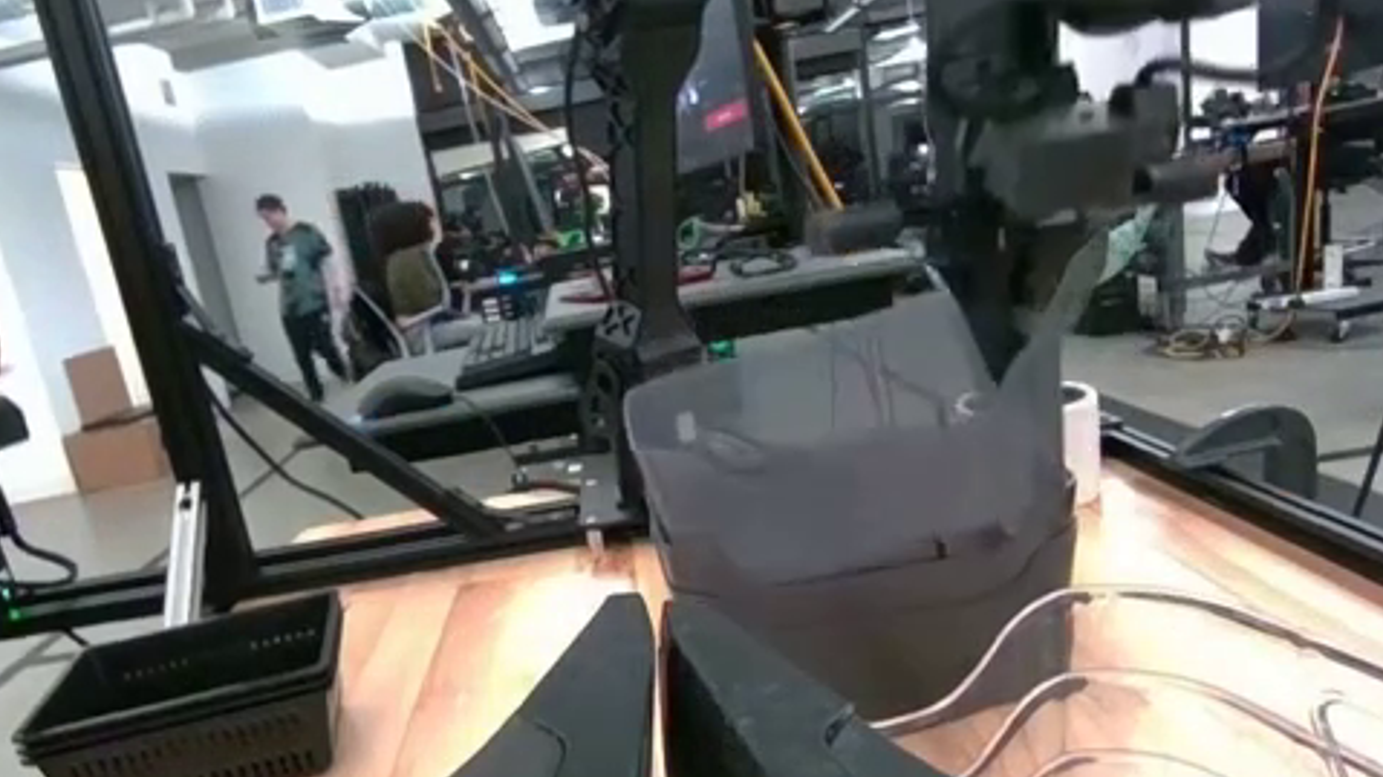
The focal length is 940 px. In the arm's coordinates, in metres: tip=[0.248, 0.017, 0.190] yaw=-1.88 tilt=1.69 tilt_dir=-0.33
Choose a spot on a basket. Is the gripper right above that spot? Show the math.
Basket: at (858, 478)
Going straight down, the gripper lands: below the image
Gap right in the image ≈ 0.104 m
Gap up in the image ≈ 0.309 m
Image right, in the arm's axes = (cos(yaw), sin(yaw)) = (cos(-1.88), sin(-1.88)) = (-0.304, -0.953)
Image up, in the arm's axes = (-sin(yaw), cos(yaw)) = (0.953, -0.304)
Move = gap right × image right + gap up × image up = 0.104 × (-0.304, -0.953) + 0.309 × (0.953, -0.304) = (0.263, -0.193) m
Goal = tip + move = (0.248, 0.017) + (0.263, -0.193) = (0.511, -0.176) m
Length of the move = √(0.263² + (-0.193)²) = 0.326 m
Lined up (within 0.02 m)? 0.326 ≥ 0.02, so no
